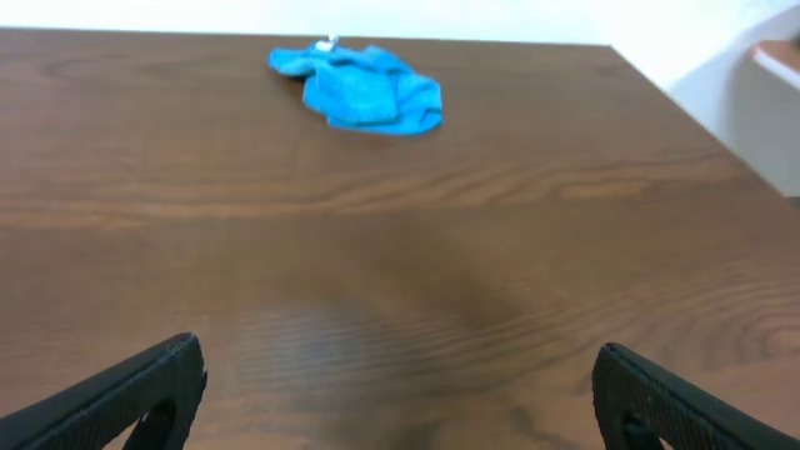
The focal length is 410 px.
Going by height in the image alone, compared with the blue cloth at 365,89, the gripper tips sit lower.
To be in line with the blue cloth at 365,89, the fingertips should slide 3 cm to the left.
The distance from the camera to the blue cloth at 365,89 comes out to 42 cm.
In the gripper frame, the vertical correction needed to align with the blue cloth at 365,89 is 2 cm up.
